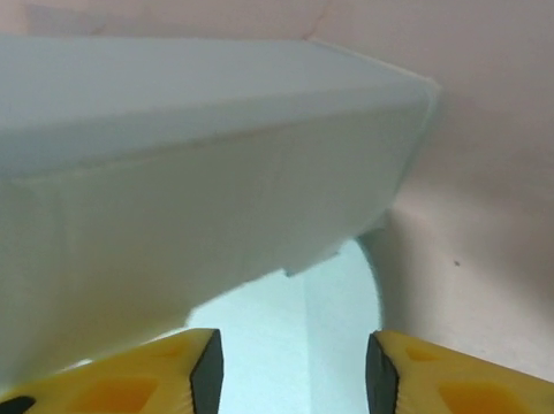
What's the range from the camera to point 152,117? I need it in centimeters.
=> 6.4 cm or so.
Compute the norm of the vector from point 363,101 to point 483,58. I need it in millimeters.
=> It comes to 32 mm.
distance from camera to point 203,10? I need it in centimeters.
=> Close to 16.7 cm.
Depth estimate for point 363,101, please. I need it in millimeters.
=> About 90 mm from the camera.
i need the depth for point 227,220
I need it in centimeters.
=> It's roughly 7.8 cm from the lens.
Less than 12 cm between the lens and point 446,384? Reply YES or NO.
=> YES
